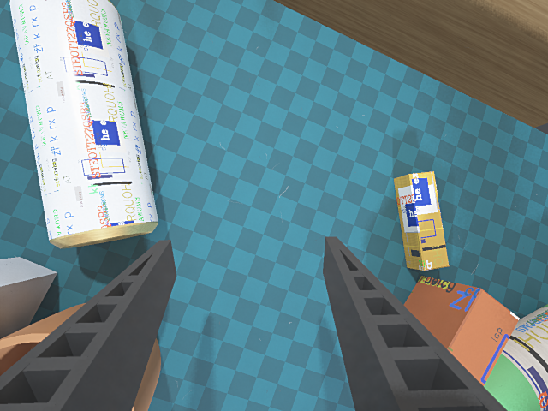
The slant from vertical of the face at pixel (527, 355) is 41°.
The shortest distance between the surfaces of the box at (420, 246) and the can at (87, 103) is 164 mm.
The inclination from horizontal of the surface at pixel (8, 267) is 90°.
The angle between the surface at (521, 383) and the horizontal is 25°.
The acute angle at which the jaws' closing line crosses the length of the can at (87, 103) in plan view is 79°.
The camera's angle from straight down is 11°.
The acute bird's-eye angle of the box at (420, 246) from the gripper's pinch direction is 84°.
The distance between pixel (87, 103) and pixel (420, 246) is 212 mm.
